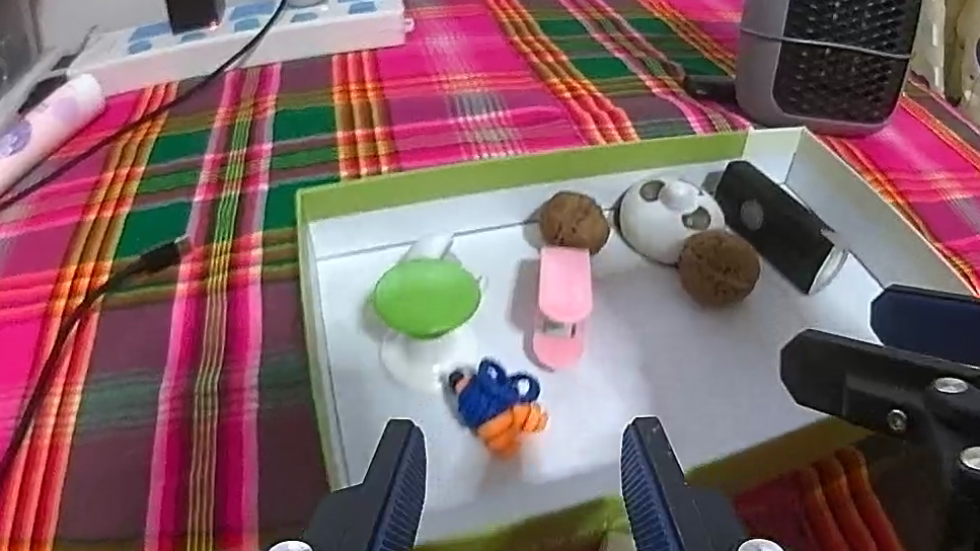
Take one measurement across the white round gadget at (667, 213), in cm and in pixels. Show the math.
Real span: about 3.9 cm
Edges: (627, 245), (701, 188)
Span in the image = sqrt((701 - 627)^2 + (245 - 188)^2) = 93 px
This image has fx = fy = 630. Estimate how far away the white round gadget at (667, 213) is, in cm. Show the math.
Depth = focal length * real span / span in the image = 630 * 3.9 / 93 = 26.4 cm
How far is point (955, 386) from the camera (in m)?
0.10
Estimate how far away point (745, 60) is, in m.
0.33
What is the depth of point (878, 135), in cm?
36.1
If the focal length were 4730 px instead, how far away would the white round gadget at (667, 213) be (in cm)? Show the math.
Depth = focal length * real span / span in the image = 4730 * 3.9 / 93 = 198.4 cm
